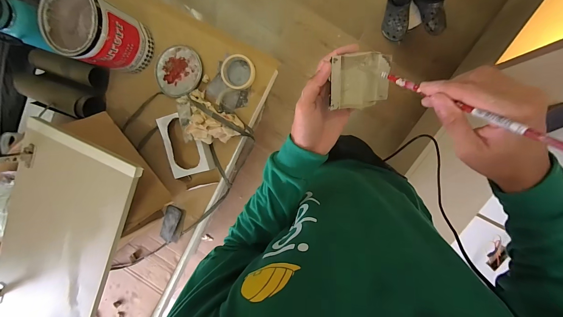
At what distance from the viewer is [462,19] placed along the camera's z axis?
3.852ft

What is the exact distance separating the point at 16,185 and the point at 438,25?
1.568 meters

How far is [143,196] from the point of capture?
63.3 cm

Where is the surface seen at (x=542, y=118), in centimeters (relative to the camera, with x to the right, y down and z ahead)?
(21.9, -3.4, 21.3)

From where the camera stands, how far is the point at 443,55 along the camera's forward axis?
1263 mm

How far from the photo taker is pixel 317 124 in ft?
1.150

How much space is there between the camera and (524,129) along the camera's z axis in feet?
0.685

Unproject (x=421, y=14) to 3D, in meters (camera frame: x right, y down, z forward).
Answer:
(0.626, -0.644, 1.136)

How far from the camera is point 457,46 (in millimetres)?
1234

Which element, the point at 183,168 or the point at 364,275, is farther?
the point at 183,168

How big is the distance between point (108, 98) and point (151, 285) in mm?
645

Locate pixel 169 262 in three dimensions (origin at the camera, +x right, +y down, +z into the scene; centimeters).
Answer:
(-37.0, 34.4, 83.7)

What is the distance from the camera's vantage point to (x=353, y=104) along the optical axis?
0.385 m

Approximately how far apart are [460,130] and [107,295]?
1.136 meters

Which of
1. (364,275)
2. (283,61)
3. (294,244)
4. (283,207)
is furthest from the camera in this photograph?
(283,61)

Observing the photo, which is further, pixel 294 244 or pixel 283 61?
pixel 283 61

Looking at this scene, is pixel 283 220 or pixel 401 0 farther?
pixel 401 0

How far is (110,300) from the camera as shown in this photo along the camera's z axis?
0.905 m

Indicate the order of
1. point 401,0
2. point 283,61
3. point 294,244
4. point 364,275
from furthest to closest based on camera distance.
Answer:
1. point 283,61
2. point 401,0
3. point 294,244
4. point 364,275

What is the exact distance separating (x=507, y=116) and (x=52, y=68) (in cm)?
109.4

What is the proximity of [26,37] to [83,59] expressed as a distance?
11.0 centimetres

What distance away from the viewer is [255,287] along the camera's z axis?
0.262 metres

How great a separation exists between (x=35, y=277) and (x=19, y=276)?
0.107 feet
